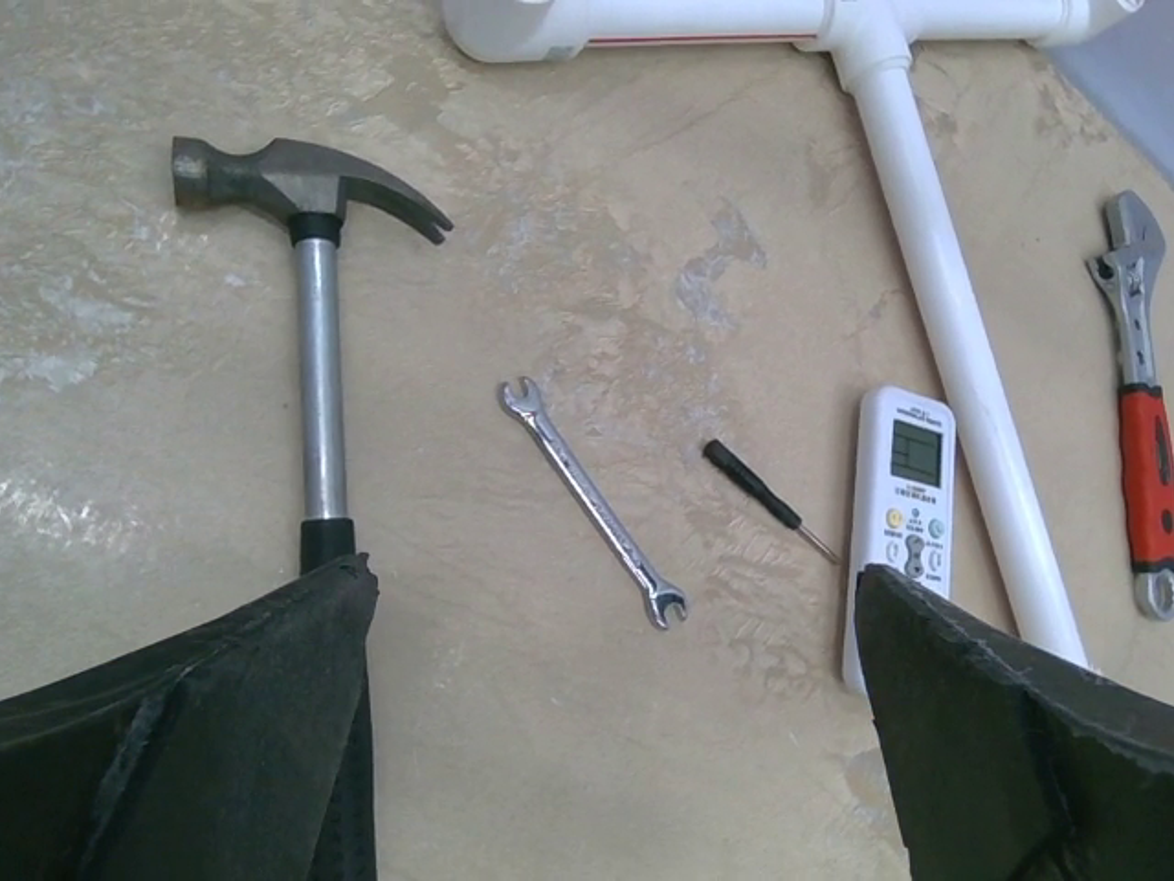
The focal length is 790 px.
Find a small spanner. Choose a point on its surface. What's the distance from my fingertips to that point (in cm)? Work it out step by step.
Where the fingertips would meet: pixel (615, 577), depth ≈ 14.8 cm
Small spanner: pixel (523, 404), depth ≈ 27.8 cm
Ahead = object depth - fingertip depth = 27.8 - 14.8 = 13.0 cm
Right of the fingertips ≈ -3.9 cm
Down from the fingertips ≈ -3.9 cm
Distance = sqrt(ahead^2 + right^2 + down^2) = sqrt(13.0^2 + (-3.9)^2 + (-3.9)^2) = 14.1 cm
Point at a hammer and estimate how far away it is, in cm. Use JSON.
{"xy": [298, 182], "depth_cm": 23.7}
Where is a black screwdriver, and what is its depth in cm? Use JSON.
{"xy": [718, 454], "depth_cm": 31.1}
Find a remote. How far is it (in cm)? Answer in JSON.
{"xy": [901, 514], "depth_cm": 33.1}
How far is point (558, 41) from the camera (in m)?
0.284
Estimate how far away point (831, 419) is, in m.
0.349
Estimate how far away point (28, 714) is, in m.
0.075
